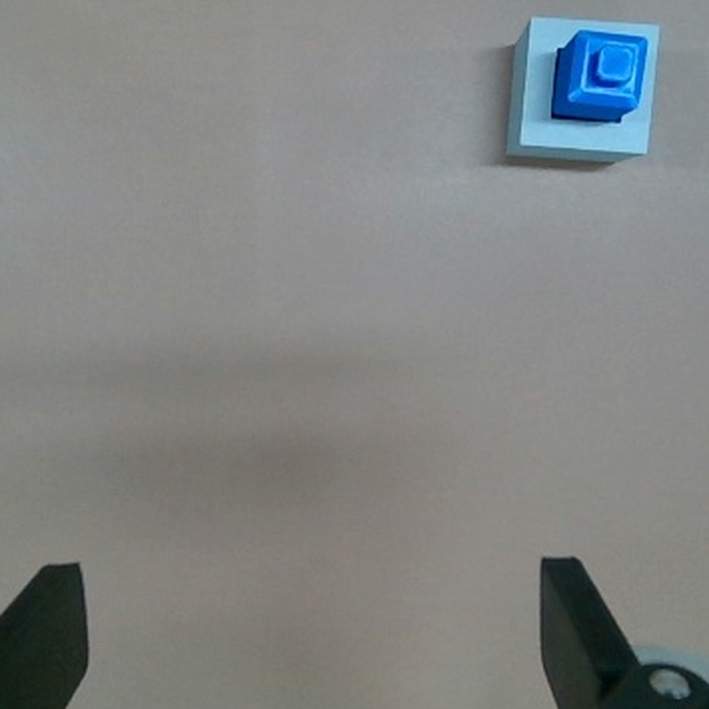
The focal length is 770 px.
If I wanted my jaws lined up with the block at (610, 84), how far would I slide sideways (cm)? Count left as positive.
-16.6
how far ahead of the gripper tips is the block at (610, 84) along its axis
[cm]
36.9
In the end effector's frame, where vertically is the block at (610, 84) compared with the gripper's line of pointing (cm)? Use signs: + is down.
-14.3
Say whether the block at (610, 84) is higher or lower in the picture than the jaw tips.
higher
